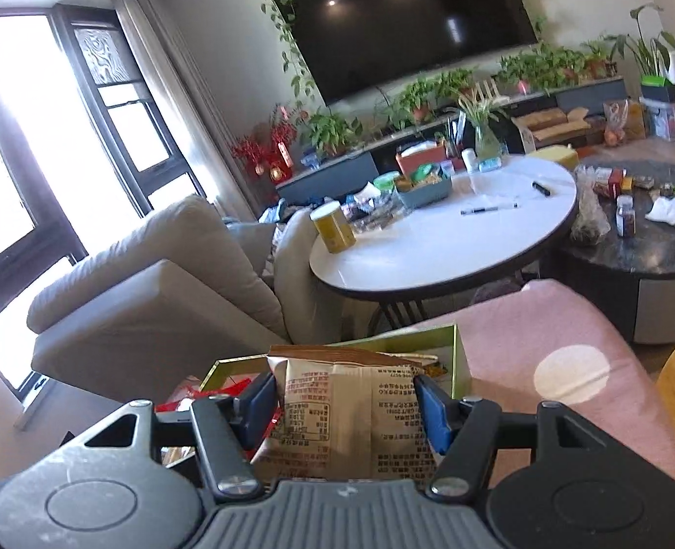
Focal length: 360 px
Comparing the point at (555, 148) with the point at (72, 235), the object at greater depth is the point at (555, 148).
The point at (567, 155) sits 1.34 metres from the camera.
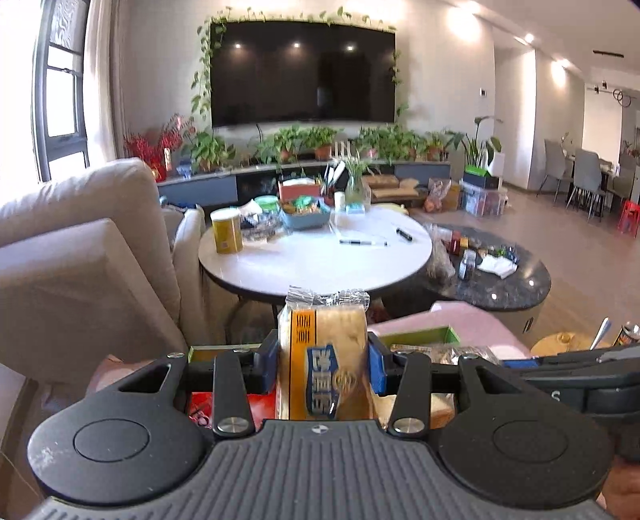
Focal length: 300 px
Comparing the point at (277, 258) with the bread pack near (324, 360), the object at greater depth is the point at (277, 258).
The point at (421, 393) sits 0.07 metres from the camera.
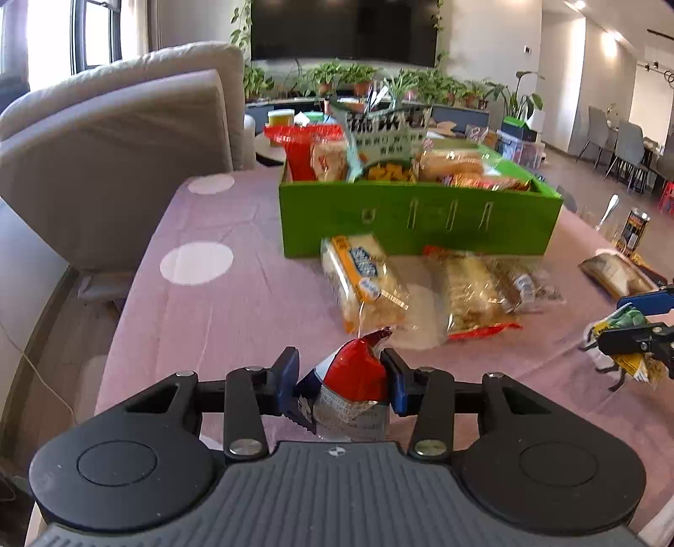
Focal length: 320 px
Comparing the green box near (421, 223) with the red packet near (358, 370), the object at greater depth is the green box.
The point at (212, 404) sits 0.09 metres from the camera.
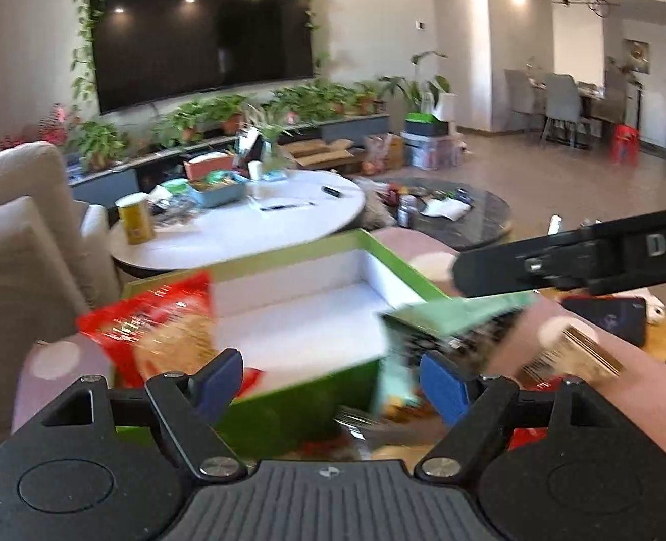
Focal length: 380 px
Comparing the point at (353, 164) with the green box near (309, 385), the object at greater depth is the point at (353, 164).
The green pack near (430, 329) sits 0.19 metres from the camera.
